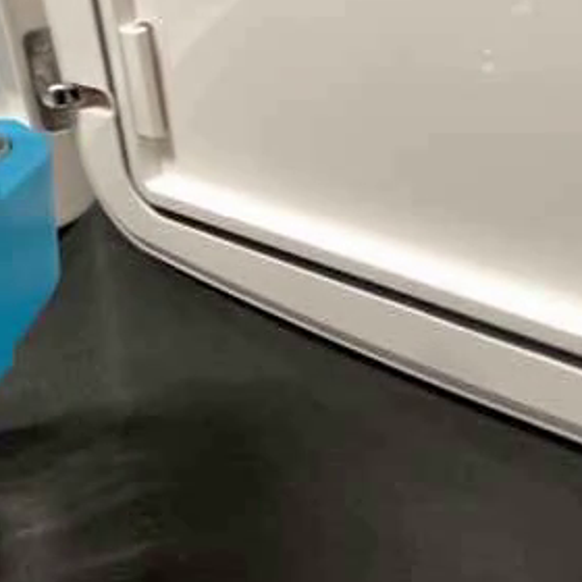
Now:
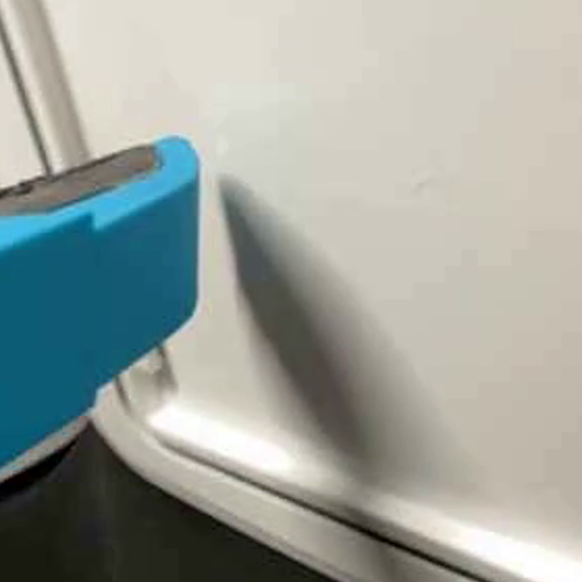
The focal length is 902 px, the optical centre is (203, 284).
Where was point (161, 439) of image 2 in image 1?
[154, 203]
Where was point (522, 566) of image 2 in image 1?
[443, 281]
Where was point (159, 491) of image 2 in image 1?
[148, 260]
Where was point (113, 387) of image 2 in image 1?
[118, 157]
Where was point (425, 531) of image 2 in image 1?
[369, 259]
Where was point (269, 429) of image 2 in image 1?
[251, 186]
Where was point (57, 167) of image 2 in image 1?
out of view
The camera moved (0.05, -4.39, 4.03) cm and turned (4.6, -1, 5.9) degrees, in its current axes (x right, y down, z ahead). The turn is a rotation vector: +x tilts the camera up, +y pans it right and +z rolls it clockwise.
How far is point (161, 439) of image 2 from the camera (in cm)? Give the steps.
Match in image 1: (154, 203)
Lens distortion: small
Corrected for the turn = (154, 203) rotated by (-4.6, 1, -5.9) degrees = (166, 280)
Shift in y = 280 - 439 = -159 px
Pixels from centre = 280 - 284 = -4 px
Depth = (focal length * move down - pixels from centre * move ahead) / shift = (902 * (-4.39) - (-4) * 4.03) / (-159) = (-3959.78 - (-16.12)) / (-159) = -3943.66 / (-159) = 24.8 cm
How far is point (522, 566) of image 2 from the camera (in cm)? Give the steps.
Match in image 1: (443, 281)
Lens distortion: small
Corrected for the turn = (443, 281) rotated by (-4.6, 1, -5.9) degrees = (463, 328)
Shift in y = 328 - 566 = -238 px
Pixels from centre = 328 - 284 = 44 px
Depth = (focal length * move down - pixels from centre * move ahead) / shift = (902 * (-4.39) - 44 * 4.03) / (-238) = (-3959.78 - 177.32) / (-238) = -4137.1 / (-238) = 17.4 cm
